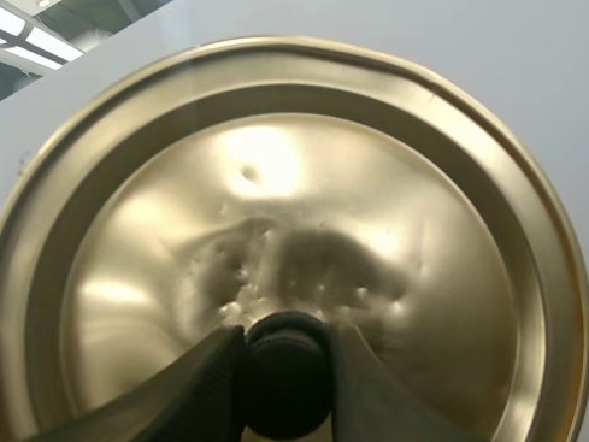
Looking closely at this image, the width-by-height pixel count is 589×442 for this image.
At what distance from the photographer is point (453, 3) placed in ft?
1.26

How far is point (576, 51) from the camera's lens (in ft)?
1.24

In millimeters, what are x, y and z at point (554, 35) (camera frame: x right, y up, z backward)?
(221, 159, -379)

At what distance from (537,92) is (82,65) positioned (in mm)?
383

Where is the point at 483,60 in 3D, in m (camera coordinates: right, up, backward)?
(0.160, 0.136, -0.383)

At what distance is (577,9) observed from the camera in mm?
376

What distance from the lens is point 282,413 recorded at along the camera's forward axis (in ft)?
0.38

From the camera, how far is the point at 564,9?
0.38 m

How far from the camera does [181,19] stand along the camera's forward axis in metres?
0.40

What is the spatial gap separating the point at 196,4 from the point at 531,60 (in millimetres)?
285

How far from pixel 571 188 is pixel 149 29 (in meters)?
0.38

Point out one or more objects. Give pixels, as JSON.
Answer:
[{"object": "lid", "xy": [426, 182]}]

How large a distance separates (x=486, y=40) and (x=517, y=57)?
3.0cm

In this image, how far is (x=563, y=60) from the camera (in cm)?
37.9

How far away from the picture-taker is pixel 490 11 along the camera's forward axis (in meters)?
0.38
